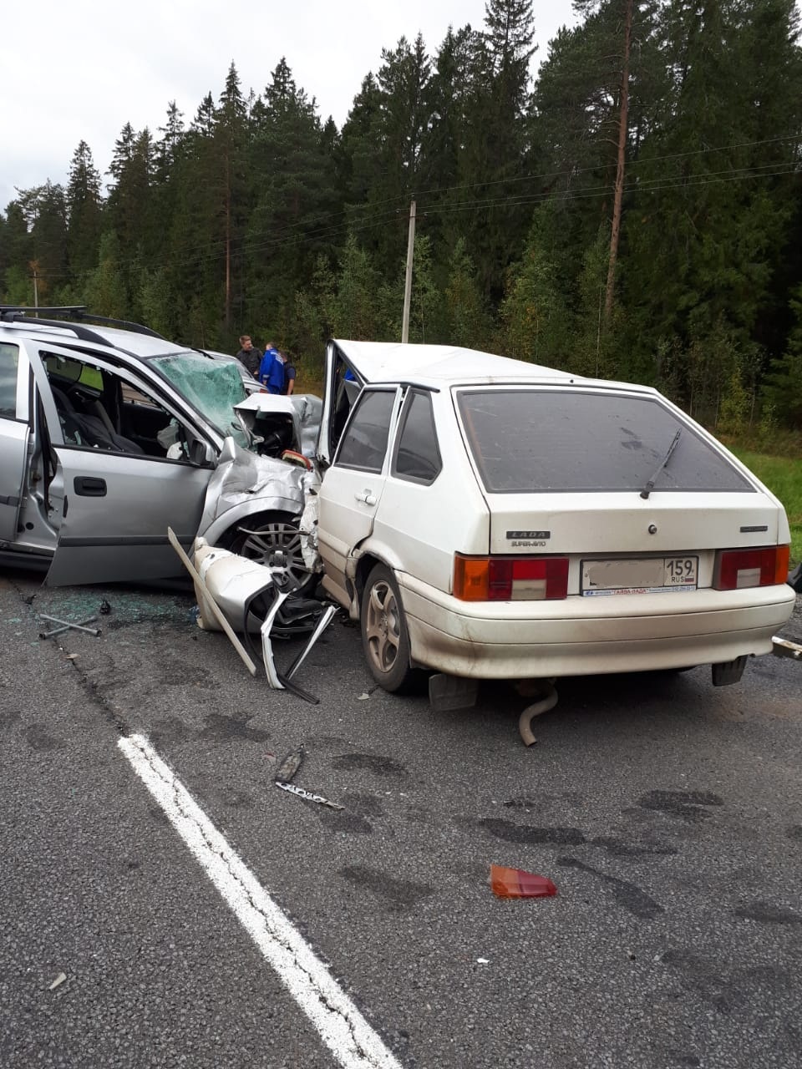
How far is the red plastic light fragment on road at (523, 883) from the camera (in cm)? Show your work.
Endpoints: (489, 880), (557, 891)
Real size ≈ 21.5 cm
Size in the image = sqrt((557 - 489)^2 + (891 - 880)^2) = 69 px
Focal length ≈ 850 px
Distance = focal length * real size / size in the image = 850 * 21.5 / 69 = 264.9 cm
